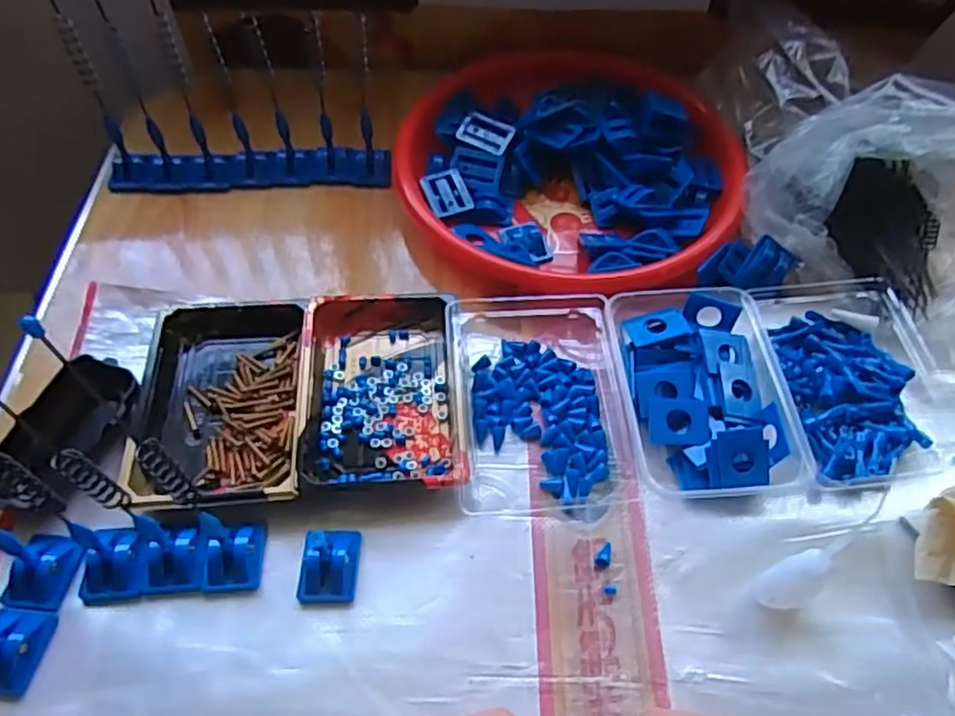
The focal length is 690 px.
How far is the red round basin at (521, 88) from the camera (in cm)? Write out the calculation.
Opposite edges: (391, 166), (747, 166)
Physical span ≈ 30.8 cm
Apparent span = 747 - 391 = 356 px
Depth = focal length · physical span / apparent span = 690 · 30.8 / 356 = 59.7 cm
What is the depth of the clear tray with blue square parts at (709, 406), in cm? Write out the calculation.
Opposite edges: (677, 290), (732, 496)
Physical span ≈ 15.0 cm
Apparent span = √((732 - 677)² + (496 - 290)²) = 213 px
Depth = focal length · physical span / apparent span = 690 · 15.0 / 213 = 48.6 cm
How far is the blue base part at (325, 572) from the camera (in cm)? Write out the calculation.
Opposite edges: (329, 530), (329, 604)
Physical span ≈ 4.5 cm
Apparent span = 604 - 530 = 74 px
Depth = focal length · physical span / apparent span = 690 · 4.5 / 74 = 42.0 cm
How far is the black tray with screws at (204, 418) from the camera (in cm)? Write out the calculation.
Opposite edges: (216, 303), (214, 503)
Physical span ≈ 13.8 cm
Apparent span = √((216 - 214)² + (503 - 303)²) = 200 px
Depth = focal length · physical span / apparent span = 690 · 13.8 / 200 = 47.6 cm
